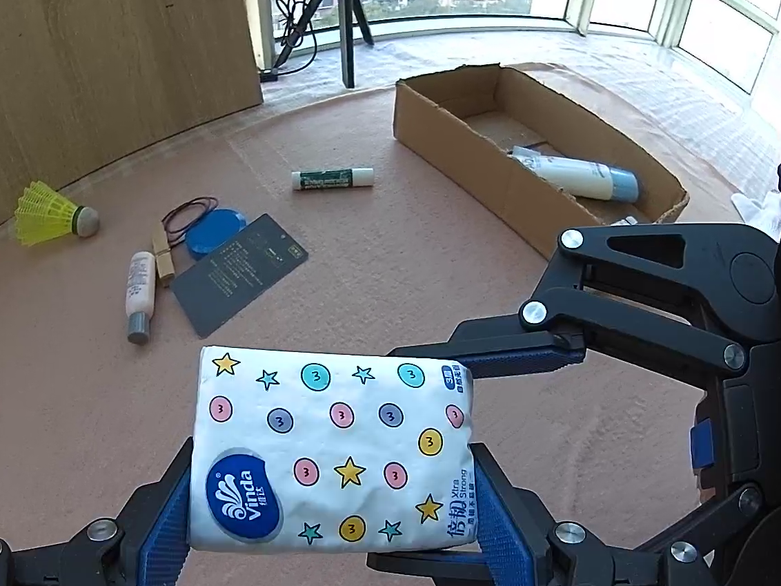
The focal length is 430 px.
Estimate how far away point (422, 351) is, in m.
0.122
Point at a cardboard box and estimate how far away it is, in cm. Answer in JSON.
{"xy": [505, 114], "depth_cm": 42.9}
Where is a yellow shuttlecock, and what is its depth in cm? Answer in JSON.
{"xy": [45, 214], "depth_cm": 30.0}
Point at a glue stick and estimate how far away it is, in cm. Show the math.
Position in the image: (336, 177)
Opposite edges: (292, 181), (373, 176)
Size in the image = √((373 − 292)² + (181 − 176)²) = 81 px
Real size ≈ 6.9 cm
Distance = focal length × real size ÷ size in the image = 430 × 6.9 ÷ 81 = 36.6 cm
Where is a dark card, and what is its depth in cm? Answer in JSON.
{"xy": [244, 267], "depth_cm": 29.4}
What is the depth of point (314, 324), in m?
0.274
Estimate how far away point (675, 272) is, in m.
0.092
